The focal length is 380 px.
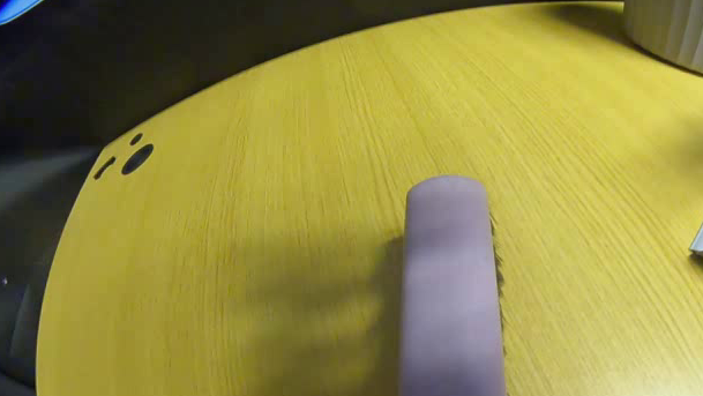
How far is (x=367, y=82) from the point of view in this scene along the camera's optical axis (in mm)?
331

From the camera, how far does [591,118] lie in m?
0.229

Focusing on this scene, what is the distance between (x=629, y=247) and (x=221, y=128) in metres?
0.358

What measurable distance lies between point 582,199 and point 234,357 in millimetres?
223

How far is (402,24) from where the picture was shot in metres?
0.414

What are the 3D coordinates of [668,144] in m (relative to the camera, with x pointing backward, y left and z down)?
(-0.192, -0.219, -0.058)

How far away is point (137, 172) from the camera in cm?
36.0

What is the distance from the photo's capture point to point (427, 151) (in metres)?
0.243

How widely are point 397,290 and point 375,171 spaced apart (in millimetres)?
97

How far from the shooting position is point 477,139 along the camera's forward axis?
0.788ft

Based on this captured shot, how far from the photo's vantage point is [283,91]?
365mm

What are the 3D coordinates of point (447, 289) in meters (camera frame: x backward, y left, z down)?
(-0.123, -0.033, 0.036)

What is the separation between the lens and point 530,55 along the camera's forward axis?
1.008ft

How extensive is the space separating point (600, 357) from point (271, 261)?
189mm

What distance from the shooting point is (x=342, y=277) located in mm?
195

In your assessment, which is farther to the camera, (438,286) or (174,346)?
(174,346)

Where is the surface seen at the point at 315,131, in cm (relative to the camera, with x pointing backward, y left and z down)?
(-29.7, 3.1, -6.2)

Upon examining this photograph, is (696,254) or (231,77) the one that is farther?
(231,77)

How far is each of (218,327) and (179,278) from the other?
59 millimetres

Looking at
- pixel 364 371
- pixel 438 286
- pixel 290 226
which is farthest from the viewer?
pixel 290 226

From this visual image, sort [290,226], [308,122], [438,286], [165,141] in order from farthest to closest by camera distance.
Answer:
[165,141] > [308,122] > [290,226] > [438,286]

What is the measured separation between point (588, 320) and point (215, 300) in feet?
0.689

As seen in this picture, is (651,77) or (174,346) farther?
(651,77)
